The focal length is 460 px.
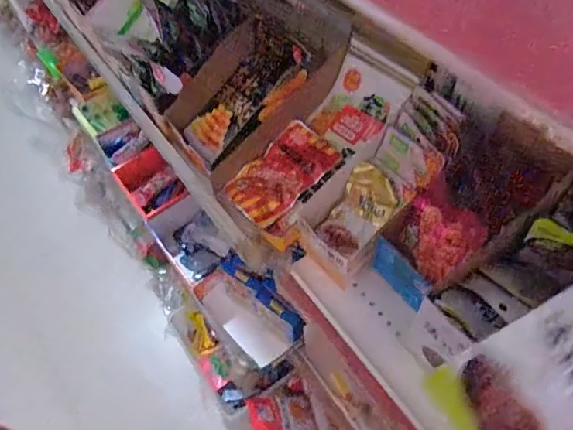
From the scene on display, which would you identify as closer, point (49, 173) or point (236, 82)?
point (236, 82)

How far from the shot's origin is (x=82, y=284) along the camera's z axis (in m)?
1.706

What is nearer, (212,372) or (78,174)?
(212,372)

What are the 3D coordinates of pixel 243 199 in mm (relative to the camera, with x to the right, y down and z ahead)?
(-54, -20, 584)

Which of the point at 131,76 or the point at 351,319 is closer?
the point at 351,319

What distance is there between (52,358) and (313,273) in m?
1.561

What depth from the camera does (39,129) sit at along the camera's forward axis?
1.610 meters

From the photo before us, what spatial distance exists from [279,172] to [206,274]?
13.78 inches

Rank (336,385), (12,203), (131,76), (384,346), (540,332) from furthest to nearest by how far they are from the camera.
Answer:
(12,203)
(336,385)
(131,76)
(384,346)
(540,332)

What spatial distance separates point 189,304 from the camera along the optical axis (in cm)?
107.5

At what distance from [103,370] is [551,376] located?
68.37 inches

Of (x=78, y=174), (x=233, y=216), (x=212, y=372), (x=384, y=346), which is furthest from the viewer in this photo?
(x=78, y=174)

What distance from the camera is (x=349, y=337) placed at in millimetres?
520

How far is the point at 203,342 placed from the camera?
104.8 cm

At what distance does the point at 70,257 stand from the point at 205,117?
51.21 inches

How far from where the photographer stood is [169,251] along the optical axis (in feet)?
2.937

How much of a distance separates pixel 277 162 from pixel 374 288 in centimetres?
20.0

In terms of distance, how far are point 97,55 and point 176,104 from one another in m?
0.218

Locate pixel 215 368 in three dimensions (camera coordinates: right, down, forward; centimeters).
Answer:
(-16.0, 34.7, 104.0)

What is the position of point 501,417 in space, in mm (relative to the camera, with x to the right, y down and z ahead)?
(133, 125, 284)

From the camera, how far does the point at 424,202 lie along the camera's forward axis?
18.45 inches

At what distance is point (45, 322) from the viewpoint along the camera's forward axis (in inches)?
66.22

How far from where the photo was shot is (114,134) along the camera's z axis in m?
1.023
